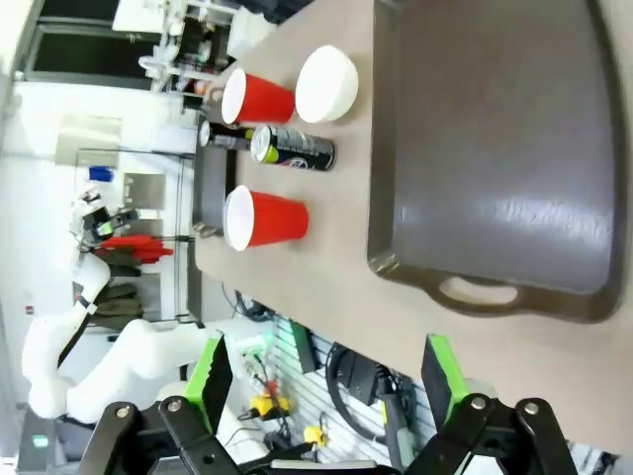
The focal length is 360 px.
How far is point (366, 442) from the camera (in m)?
0.660
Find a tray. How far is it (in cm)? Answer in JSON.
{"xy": [499, 158], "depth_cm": 30.4}
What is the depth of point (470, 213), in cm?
33.3
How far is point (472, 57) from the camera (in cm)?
31.9
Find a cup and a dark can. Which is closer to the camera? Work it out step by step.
Cup: at (258, 218), depth ≈ 50.7 cm
Dark can: at (214, 134), depth ≈ 64.6 cm
Comparison: 50.7 < 64.6
Closer to the camera: cup
